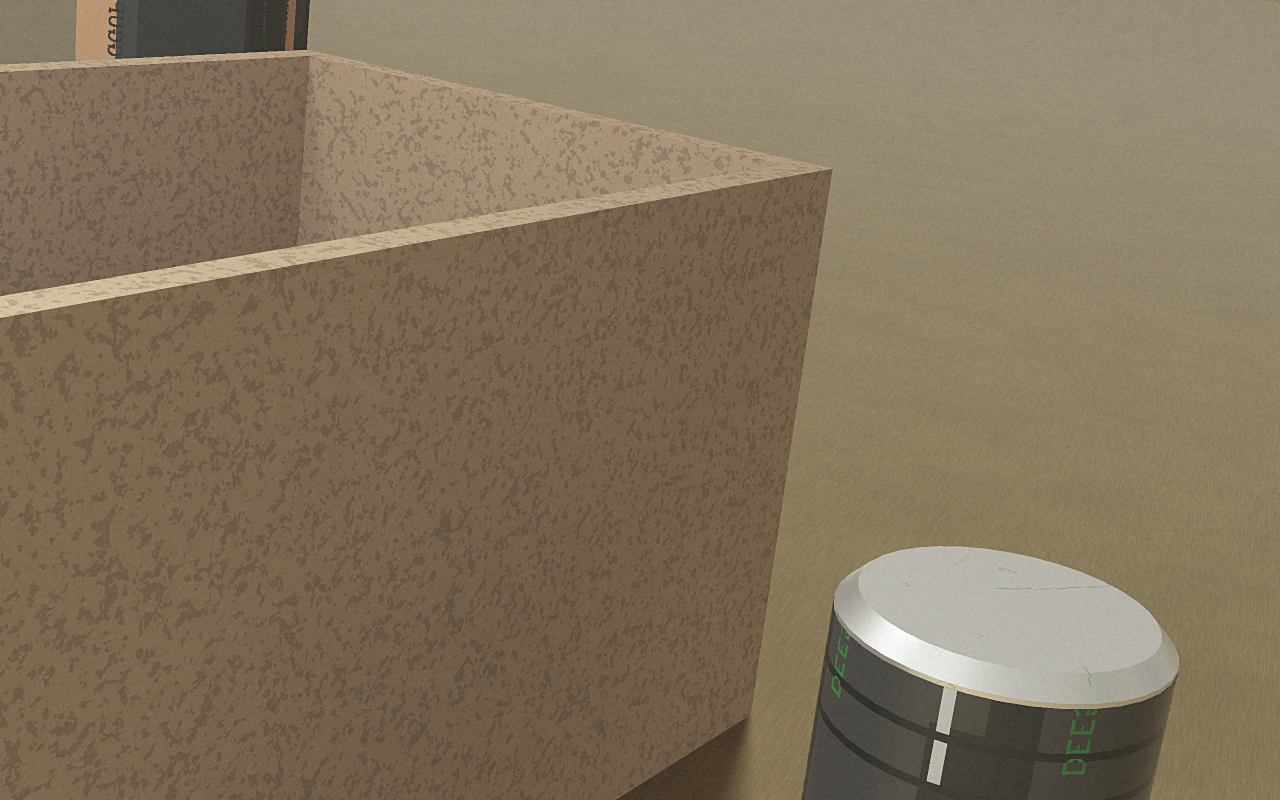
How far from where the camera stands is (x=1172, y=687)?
0.346m

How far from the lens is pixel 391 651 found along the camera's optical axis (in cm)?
40.8

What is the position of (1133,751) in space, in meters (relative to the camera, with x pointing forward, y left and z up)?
(0.339, -0.090, -0.064)

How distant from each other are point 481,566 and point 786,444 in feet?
0.465

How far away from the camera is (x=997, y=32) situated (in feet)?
9.491

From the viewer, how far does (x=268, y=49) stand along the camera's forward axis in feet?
2.430

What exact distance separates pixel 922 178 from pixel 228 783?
123.1 centimetres

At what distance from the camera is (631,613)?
0.492 m

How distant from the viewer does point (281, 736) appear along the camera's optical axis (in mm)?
383

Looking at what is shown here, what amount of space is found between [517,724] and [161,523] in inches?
5.73

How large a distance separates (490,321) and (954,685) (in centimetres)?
13.4

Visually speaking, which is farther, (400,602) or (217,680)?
(400,602)

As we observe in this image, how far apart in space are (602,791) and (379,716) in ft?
0.368

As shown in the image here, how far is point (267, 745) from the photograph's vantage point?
1.248 feet

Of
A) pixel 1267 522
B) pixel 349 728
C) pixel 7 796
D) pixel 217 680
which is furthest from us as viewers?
pixel 1267 522

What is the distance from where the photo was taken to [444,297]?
390 millimetres

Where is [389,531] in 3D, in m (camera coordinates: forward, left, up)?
(0.396, 0.053, -0.028)

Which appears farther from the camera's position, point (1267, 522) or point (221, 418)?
point (1267, 522)

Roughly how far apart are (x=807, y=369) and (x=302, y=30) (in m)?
0.303

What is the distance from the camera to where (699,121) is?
1.685 m

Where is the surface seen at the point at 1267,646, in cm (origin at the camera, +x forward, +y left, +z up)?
(67.1, -22.6, -8.9)

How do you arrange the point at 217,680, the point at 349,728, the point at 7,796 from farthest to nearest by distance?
1. the point at 349,728
2. the point at 217,680
3. the point at 7,796

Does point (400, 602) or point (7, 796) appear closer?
point (7, 796)
